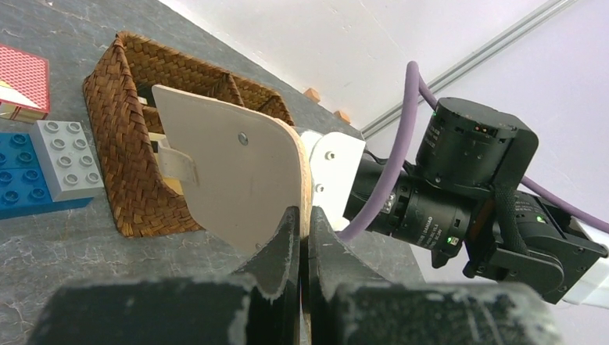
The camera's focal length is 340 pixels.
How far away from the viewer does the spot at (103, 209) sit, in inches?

~12.2 inches

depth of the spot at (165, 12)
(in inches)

~21.9 inches

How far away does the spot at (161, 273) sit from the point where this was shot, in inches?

~12.6 inches

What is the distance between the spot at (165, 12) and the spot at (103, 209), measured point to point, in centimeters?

~38.8 centimeters

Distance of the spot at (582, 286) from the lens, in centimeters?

~24.8 centimeters

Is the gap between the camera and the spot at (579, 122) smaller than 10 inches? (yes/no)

no

